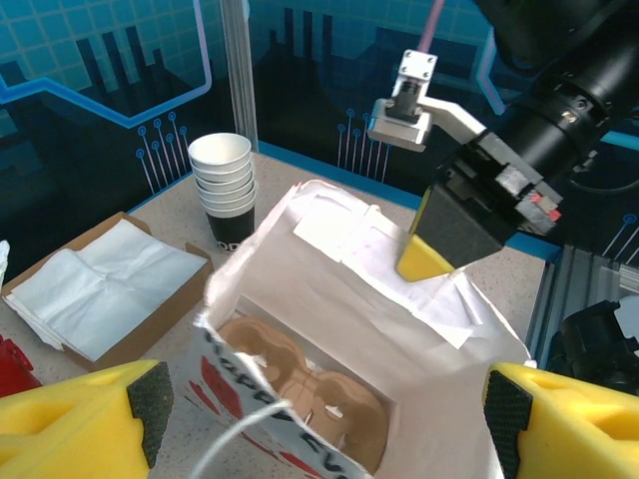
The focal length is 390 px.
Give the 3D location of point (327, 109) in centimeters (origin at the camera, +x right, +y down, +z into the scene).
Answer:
(1.8, -27.2, 81.5)

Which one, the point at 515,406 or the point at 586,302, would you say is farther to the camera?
the point at 586,302

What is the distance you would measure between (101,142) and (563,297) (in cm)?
80.7

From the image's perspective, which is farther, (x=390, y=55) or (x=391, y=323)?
(x=390, y=55)

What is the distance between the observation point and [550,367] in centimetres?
51.2

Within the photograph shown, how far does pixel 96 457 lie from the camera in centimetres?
6.6

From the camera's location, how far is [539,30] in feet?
0.707

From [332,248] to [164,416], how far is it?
0.194 m

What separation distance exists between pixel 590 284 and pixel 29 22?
91.5 centimetres

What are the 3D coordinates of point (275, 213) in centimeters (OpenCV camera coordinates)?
(-3.0, -1.8, 26.4)

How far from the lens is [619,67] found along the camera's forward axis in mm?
217

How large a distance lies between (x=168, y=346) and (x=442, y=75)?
0.607 metres

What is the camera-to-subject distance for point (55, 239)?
0.656 meters

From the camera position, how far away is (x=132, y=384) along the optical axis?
77 millimetres

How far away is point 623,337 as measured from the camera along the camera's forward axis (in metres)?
0.374

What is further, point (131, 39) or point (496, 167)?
point (131, 39)

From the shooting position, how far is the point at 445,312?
0.897 feet
